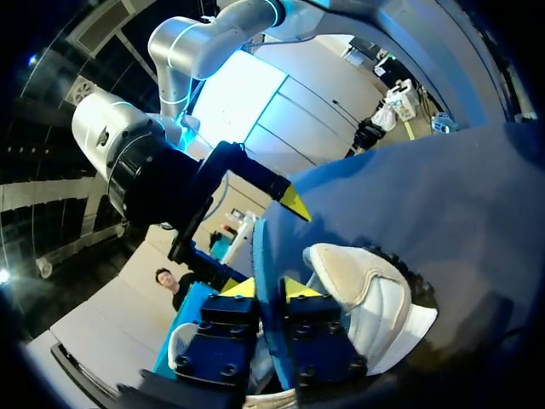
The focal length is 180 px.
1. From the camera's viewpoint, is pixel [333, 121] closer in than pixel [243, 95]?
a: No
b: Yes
a: No
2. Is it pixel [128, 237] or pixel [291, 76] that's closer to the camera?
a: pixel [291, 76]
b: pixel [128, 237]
a: pixel [291, 76]
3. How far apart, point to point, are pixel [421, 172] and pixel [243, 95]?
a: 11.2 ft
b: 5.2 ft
b: 5.2 ft
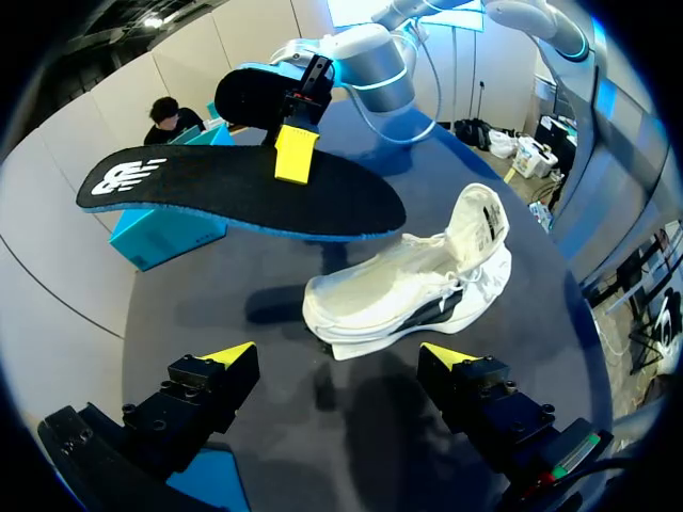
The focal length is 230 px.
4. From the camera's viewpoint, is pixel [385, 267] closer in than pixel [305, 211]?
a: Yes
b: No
b: No
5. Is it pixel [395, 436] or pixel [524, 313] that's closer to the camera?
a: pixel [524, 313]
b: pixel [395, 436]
b: pixel [395, 436]
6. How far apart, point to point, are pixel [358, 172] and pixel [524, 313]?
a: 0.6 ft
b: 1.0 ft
b: 1.0 ft
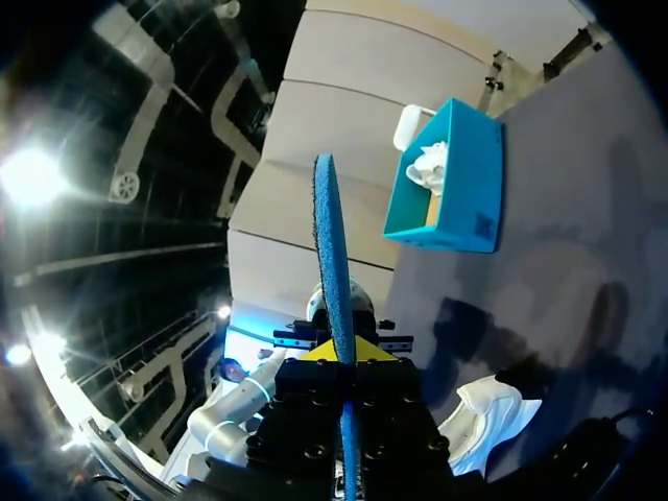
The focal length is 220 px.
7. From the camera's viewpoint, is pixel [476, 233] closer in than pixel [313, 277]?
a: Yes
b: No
a: Yes
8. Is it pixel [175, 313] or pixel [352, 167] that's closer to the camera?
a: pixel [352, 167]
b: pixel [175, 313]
a: pixel [352, 167]
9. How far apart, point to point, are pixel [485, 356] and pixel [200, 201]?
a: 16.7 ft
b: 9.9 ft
a: 16.7 ft
